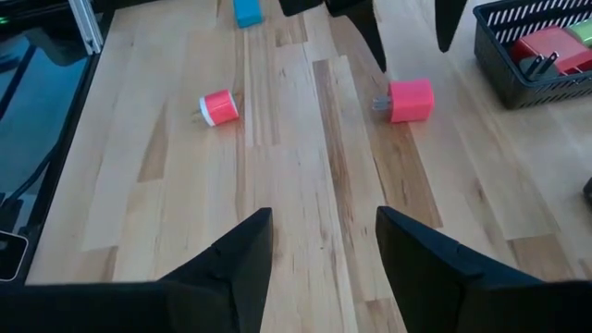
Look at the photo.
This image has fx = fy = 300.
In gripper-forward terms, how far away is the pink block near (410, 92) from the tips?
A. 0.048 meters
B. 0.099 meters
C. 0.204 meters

C.

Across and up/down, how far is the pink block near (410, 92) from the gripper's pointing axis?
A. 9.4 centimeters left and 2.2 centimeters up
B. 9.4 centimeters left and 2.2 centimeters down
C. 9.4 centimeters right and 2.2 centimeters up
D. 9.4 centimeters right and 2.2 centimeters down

C.

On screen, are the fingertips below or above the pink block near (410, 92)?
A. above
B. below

B.

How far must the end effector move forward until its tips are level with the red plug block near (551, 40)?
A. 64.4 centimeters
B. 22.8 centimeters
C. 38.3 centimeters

B.

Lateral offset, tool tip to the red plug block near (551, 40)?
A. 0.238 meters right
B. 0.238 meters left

A.

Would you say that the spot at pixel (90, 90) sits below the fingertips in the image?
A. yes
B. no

B.

